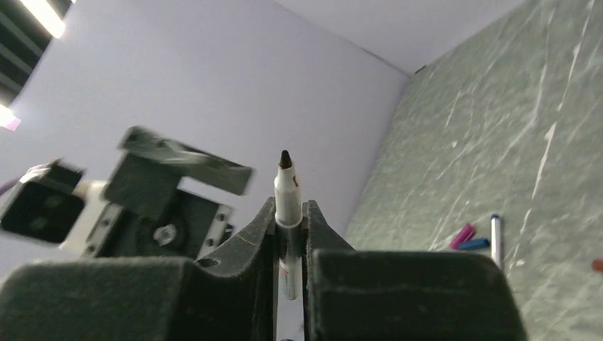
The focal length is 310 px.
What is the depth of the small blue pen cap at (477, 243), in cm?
43.0
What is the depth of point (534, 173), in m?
0.368
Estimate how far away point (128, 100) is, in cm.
75.2
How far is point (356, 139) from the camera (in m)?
0.880
